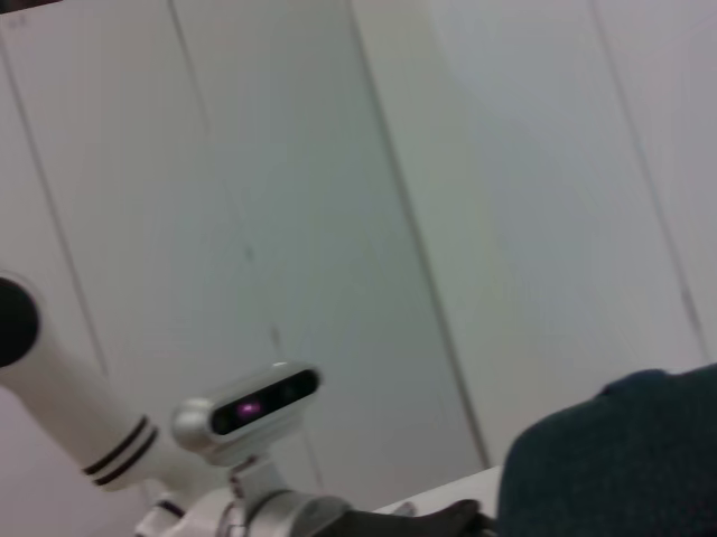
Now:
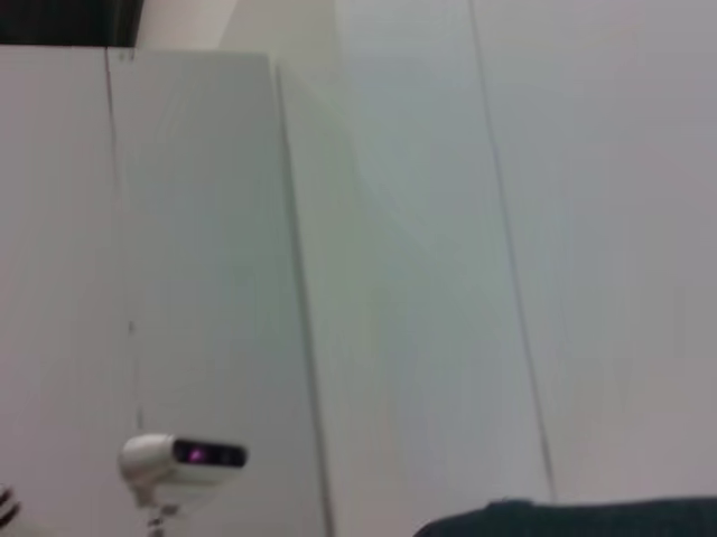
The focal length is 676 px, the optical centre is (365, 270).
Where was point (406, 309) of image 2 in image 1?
[515, 181]
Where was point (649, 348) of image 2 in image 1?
out of view
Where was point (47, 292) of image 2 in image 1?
[167, 230]
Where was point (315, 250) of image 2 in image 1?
[410, 141]
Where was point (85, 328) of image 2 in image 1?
[208, 257]
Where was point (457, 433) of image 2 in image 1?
[590, 299]
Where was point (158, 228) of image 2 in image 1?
[254, 150]
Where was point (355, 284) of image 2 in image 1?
[458, 167]
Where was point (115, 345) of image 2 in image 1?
[239, 269]
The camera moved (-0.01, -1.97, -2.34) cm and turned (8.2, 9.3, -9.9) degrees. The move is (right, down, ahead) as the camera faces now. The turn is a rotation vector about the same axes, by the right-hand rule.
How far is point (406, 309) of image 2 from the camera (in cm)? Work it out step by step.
In image 1: (515, 181)
Lens distortion: small
Corrected for the turn = (515, 181) rotated by (-8.2, -9.3, 9.9) degrees = (407, 296)
Parallax in y = 296 - 309 = -13 px
Pixels from centre = 296 - 270 = 26 px
Depth = (focal length * move down - pixels from centre * move ahead) / parallax = (676 * (-1.97) - 26 * (-2.34)) / (-13) = (-1331.72 - (-60.84)) / (-13) = -1270.88 / (-13) = 97.8 cm
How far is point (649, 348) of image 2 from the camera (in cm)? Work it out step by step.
In image 1: out of view, so can't triangulate
Depth by eye: about 59.2 cm
